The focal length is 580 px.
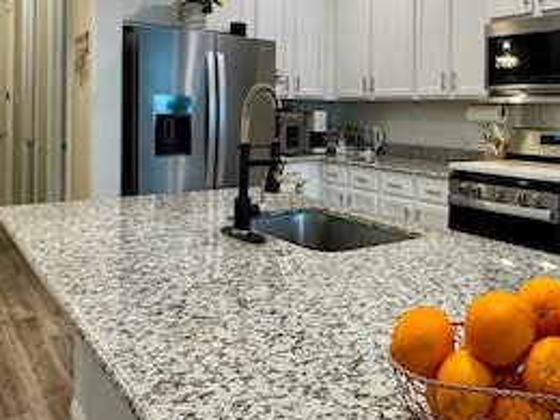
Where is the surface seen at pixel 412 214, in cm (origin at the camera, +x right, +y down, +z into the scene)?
(85, 2, 361)

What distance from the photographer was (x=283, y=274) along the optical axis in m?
1.30

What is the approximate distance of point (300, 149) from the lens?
4.48 meters

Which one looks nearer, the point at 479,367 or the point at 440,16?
the point at 479,367

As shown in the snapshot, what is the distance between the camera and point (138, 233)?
1762 millimetres

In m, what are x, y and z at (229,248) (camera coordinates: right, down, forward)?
(-0.11, 0.08, 1.55)

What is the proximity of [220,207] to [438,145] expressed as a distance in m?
2.45

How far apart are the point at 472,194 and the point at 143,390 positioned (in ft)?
8.12

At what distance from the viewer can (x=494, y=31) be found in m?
3.06

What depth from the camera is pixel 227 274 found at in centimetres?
132

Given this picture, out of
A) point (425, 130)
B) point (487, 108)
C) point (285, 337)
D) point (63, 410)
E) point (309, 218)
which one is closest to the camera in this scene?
point (285, 337)

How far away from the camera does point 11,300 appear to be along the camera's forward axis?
4327mm

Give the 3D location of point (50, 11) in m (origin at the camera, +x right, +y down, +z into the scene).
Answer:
(-1.76, -1.63, 5.04)

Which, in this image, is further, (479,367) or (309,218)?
(309,218)

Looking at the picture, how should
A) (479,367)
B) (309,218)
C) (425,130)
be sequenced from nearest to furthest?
(479,367) → (309,218) → (425,130)

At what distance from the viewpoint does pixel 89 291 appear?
1.25 meters

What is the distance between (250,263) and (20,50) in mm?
6281

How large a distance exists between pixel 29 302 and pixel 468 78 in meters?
3.10

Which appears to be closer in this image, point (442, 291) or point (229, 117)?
point (442, 291)

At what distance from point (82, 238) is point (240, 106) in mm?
2362

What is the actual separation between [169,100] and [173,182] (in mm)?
497

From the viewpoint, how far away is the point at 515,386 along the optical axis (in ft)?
1.91

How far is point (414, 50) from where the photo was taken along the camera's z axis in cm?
389
